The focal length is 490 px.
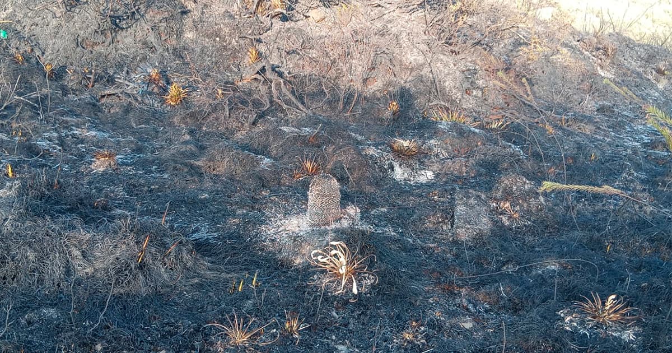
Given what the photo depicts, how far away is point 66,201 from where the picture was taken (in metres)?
4.69

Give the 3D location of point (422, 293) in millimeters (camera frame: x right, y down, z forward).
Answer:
(777, 1049, 4406)

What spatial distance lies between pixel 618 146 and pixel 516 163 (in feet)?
9.72

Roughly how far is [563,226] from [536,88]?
16.7 feet

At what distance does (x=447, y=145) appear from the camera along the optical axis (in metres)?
7.34

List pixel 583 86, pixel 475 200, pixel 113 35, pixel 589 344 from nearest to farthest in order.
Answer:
pixel 589 344 < pixel 475 200 < pixel 113 35 < pixel 583 86

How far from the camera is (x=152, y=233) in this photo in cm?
430

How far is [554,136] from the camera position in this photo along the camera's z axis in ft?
24.9

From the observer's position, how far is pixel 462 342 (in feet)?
12.7

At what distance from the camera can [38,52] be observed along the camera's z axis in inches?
329

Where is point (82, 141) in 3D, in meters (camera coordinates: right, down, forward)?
(-3.45, -0.48, 6.66)

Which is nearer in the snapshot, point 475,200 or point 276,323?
point 276,323

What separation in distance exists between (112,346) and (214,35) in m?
7.24

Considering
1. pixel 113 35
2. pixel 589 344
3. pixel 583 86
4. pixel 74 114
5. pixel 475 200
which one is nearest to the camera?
pixel 589 344

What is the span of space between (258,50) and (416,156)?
4.23 metres

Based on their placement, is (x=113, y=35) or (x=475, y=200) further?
(x=113, y=35)

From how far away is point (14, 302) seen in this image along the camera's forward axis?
3.70 m

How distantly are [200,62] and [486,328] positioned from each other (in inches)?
284

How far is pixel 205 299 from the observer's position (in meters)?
4.05

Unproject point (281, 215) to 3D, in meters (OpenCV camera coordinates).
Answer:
(-0.59, 0.42, 5.33)

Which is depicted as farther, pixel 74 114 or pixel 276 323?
pixel 74 114

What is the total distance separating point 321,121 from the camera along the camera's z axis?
7.57m

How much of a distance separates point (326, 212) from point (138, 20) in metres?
6.34
